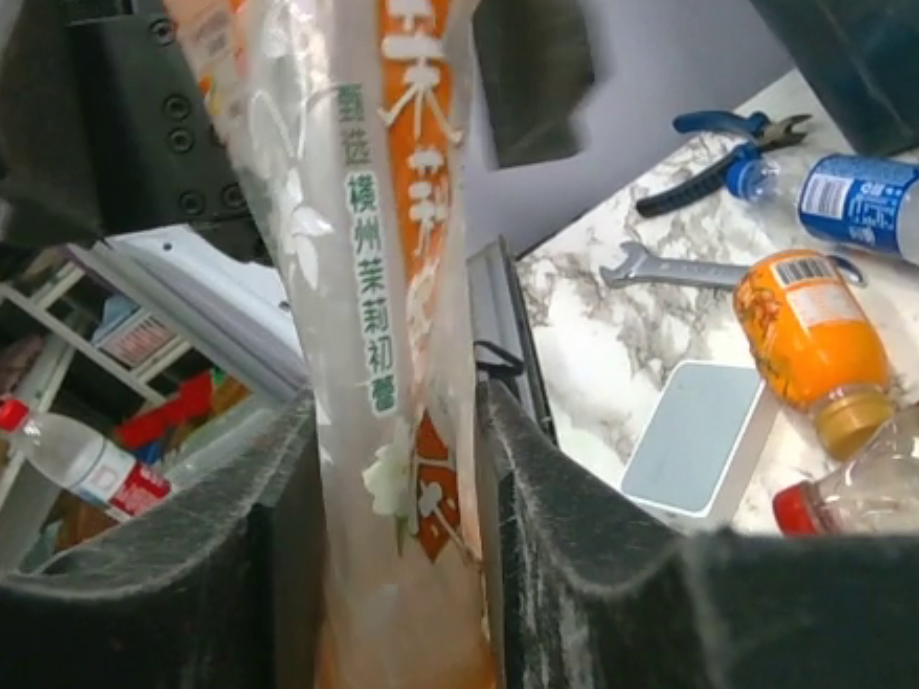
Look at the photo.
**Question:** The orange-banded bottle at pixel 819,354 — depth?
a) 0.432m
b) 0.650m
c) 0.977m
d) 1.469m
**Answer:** a)

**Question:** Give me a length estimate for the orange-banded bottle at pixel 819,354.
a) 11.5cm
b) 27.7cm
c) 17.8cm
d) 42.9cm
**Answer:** a)

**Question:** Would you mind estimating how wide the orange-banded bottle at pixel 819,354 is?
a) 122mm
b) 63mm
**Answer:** b)

